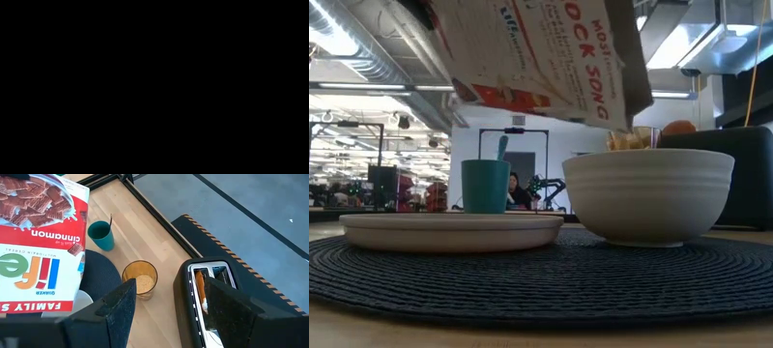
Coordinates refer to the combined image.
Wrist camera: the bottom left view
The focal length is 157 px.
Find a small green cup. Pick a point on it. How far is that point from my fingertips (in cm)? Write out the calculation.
Where the fingertips would meet: at (169, 287), depth: about 10.9 cm
Small green cup: at (102, 234), depth: about 57.2 cm
Ahead = object depth - fingertip depth = 57.2 - 10.9 = 46.3 cm
Right of the fingertips: about -20.2 cm
Down from the fingertips: about -11.6 cm
Total distance = sqrt(ahead^2 + right^2 + down^2) = sqrt(46.3^2 + (-20.2)^2 + (-11.6)^2) = 51.8 cm
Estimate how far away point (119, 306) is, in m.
0.070
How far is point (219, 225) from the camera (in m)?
1.689
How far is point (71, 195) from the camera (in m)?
0.367
